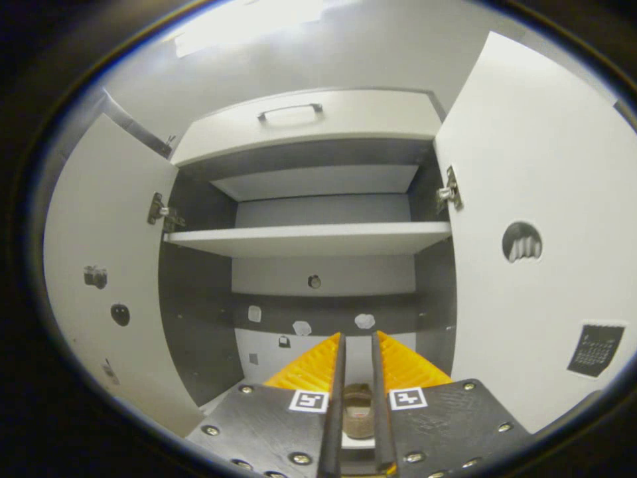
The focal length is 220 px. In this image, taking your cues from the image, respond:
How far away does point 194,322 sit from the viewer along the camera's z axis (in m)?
0.389

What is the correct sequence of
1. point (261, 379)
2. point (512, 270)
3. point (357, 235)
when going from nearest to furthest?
point (512, 270) < point (357, 235) < point (261, 379)

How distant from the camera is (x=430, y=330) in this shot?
36.2cm

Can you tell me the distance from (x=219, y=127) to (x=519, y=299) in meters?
0.546

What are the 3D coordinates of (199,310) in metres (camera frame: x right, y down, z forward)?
(-0.287, 0.181, 0.420)

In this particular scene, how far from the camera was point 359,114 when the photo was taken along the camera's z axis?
0.296 metres

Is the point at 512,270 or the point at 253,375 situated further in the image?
the point at 253,375

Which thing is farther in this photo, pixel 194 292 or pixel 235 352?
pixel 235 352

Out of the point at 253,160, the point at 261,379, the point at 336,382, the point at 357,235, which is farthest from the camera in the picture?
the point at 261,379

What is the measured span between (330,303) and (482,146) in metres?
0.491

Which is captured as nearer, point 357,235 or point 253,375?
point 357,235

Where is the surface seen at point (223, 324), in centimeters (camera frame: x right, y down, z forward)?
(-26.8, 25.5, 49.5)

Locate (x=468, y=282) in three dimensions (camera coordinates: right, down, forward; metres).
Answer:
(0.173, 0.058, 0.199)

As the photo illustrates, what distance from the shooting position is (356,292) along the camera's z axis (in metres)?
0.515

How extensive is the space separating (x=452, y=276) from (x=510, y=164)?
0.221 m

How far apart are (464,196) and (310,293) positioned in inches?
17.30

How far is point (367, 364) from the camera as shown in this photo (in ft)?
1.522

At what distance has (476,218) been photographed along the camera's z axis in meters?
0.181

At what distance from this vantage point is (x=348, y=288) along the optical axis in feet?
1.710

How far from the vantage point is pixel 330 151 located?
0.326 metres

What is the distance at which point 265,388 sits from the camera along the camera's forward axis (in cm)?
6.8

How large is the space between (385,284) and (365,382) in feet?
1.065

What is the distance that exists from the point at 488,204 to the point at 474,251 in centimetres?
6.4
